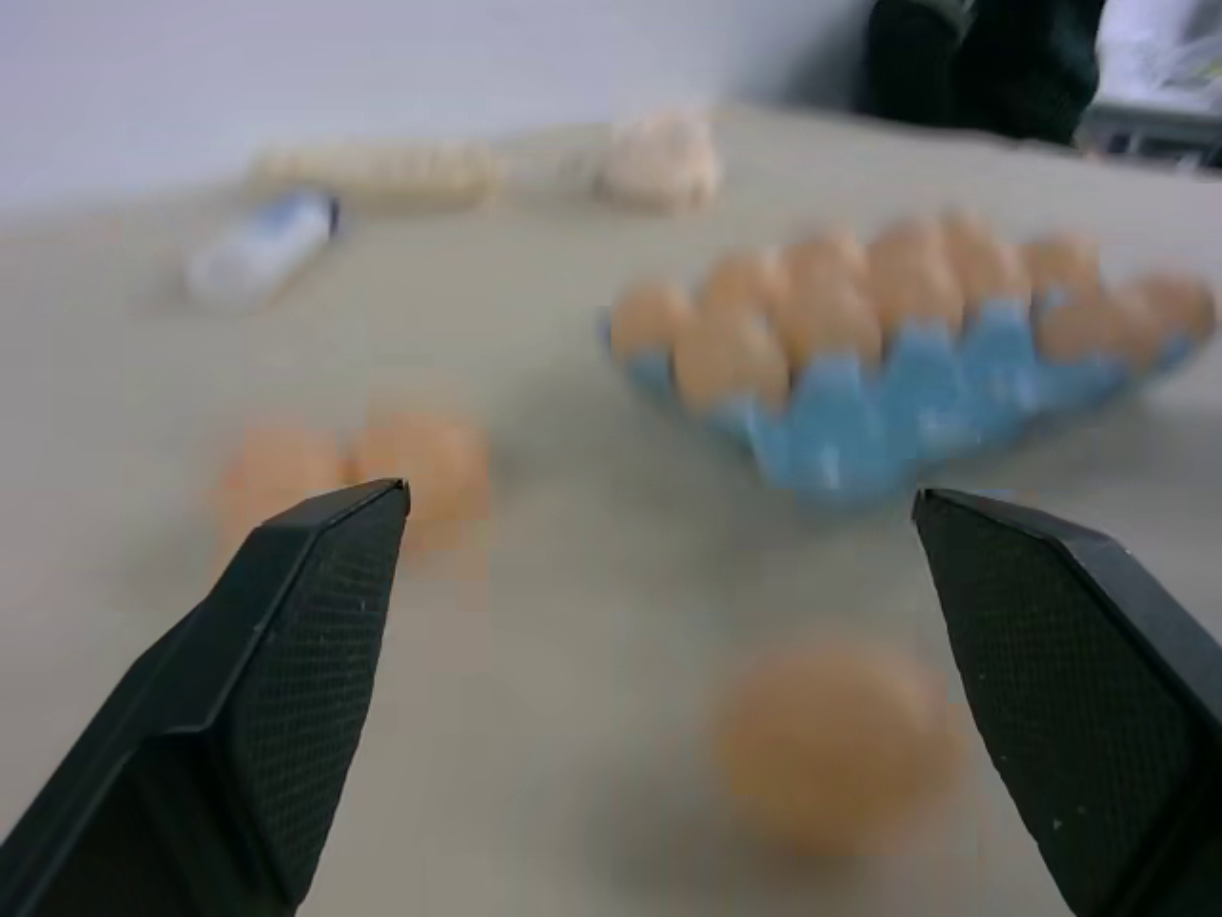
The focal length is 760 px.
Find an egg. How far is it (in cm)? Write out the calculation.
Pixel: (728, 358)
Edge pixels: (672, 363), (783, 358)
Apparent span = sqrt((783 - 672)^2 + (363 - 358)^2) = 111 px
True span ≈ 3.7 cm
Distance = focal length * true span / apparent span = 760 * 3.7 / 111 = 25.3 cm
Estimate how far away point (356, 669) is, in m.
0.082
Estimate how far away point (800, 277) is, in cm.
29.5
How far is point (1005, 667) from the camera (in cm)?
8.0
